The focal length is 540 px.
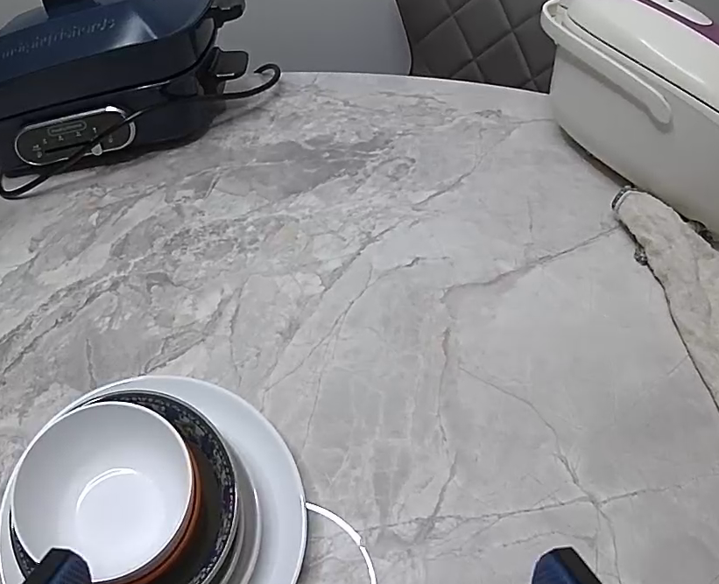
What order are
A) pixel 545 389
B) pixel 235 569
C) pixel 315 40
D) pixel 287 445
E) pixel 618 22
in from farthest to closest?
pixel 315 40 > pixel 618 22 > pixel 545 389 > pixel 287 445 > pixel 235 569

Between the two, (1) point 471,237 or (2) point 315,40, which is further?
(2) point 315,40

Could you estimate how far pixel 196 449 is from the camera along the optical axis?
284 millimetres

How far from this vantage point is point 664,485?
1.133 ft

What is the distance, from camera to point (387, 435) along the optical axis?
371 mm

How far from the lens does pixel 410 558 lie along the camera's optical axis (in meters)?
0.31

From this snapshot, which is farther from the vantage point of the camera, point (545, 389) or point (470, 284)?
point (470, 284)

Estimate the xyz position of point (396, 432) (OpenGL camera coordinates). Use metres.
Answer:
(0.027, -0.099, -0.373)

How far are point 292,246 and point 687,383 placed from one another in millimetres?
378

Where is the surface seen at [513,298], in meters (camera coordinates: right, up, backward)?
(0.134, -0.002, -0.456)

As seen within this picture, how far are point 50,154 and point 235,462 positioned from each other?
0.47 meters

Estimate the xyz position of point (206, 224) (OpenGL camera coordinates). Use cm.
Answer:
(-14.8, 7.0, -51.3)

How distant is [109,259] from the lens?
485 mm

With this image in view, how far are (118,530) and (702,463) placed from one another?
0.43 m

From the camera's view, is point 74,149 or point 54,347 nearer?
point 54,347

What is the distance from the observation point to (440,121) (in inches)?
25.16

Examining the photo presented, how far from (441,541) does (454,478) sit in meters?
0.05

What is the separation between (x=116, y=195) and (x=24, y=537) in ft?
1.35

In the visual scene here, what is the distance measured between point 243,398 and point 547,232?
338mm

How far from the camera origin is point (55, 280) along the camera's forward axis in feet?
1.54

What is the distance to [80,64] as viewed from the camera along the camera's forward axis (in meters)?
0.48

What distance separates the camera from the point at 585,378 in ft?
1.33

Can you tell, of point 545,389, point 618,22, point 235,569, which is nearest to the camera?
point 235,569
